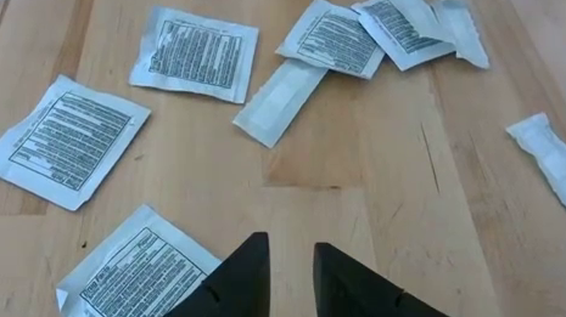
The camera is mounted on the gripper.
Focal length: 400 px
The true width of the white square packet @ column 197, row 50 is 2.2 in.
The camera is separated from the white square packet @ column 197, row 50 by 7.7 in.
